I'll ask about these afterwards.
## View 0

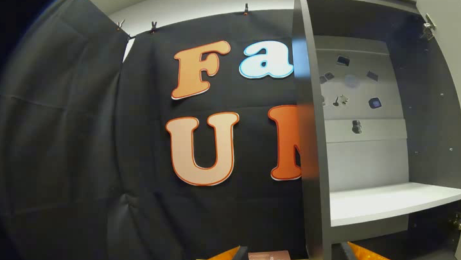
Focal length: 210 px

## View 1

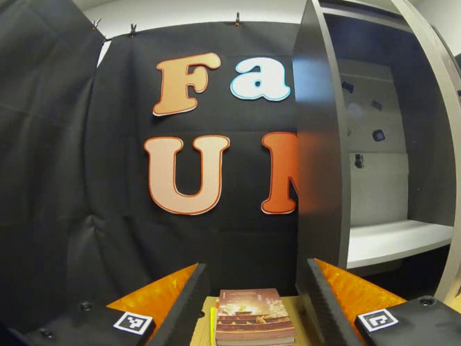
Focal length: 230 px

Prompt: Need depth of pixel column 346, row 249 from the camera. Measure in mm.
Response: 288 millimetres

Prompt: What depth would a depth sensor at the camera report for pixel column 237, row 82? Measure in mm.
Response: 757 millimetres

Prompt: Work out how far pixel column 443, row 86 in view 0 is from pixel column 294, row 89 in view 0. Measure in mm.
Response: 524 millimetres

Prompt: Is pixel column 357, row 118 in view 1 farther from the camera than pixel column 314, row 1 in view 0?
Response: yes

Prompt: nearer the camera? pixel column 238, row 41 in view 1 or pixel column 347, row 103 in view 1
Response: pixel column 347, row 103 in view 1

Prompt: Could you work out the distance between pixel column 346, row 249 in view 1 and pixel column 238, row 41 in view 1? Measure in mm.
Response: 929 millimetres

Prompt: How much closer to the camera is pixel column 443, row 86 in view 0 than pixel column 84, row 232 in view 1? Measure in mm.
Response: 404 millimetres

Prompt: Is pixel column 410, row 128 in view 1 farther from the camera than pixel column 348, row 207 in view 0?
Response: yes

